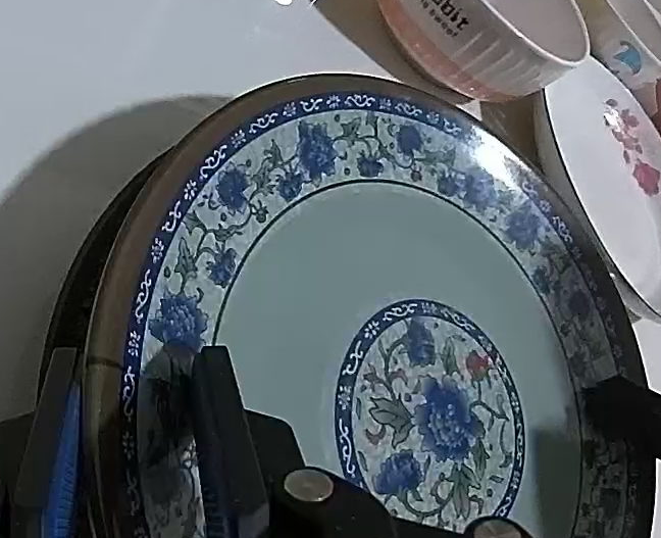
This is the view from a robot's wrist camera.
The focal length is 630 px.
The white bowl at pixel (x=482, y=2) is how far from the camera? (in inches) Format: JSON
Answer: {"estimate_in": 8.9}
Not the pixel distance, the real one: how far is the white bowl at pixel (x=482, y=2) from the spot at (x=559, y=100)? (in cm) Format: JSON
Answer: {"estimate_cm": 14.4}
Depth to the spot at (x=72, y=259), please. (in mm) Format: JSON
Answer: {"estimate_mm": 160}
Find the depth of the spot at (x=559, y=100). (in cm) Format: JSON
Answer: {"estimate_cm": 34.7}
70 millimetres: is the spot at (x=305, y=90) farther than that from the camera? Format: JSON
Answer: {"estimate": true}
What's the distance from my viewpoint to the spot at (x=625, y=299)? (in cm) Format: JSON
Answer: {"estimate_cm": 29.1}
